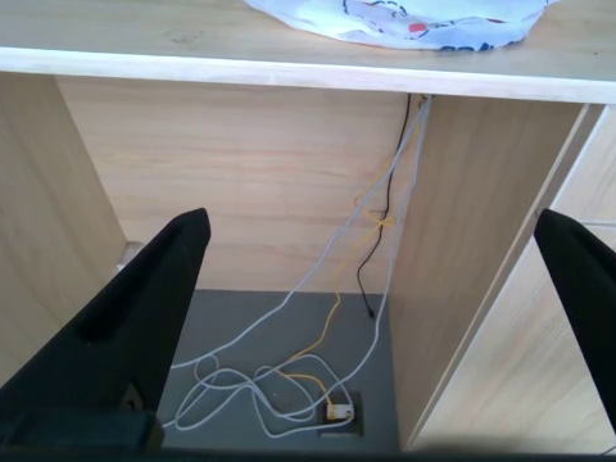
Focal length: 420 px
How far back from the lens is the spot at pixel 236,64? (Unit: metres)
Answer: 0.308 m
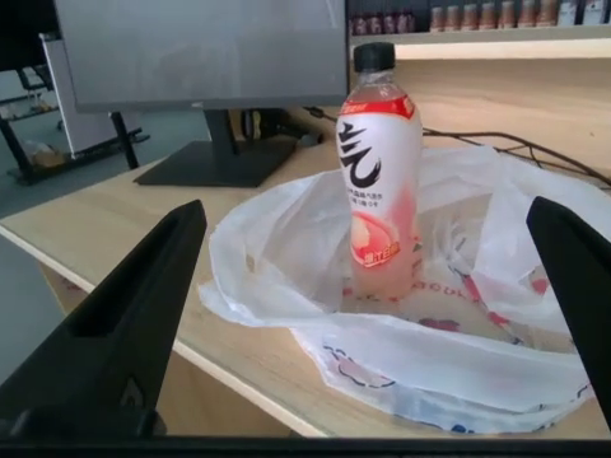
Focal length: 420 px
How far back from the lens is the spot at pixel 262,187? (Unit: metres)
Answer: 0.638 m
